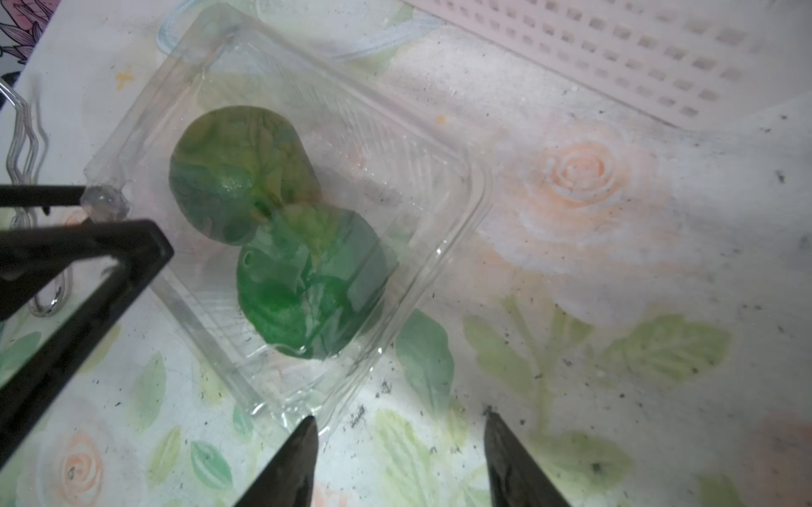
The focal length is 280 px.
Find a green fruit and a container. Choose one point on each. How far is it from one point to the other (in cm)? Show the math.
Green fruit: at (241, 170), depth: about 14.1 cm
Container: at (393, 171), depth: about 18.2 cm
Difference across the image: about 7.5 cm
Depth difference = 18.2 - 14.1 = 4.1 cm
Total distance = sqrt(difference across the image^2 + depth difference^2) = sqrt(7.5^2 + 4.1^2) = 8.5 cm
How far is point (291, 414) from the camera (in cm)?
16.8
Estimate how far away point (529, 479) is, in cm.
6.6
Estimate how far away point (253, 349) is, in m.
0.18
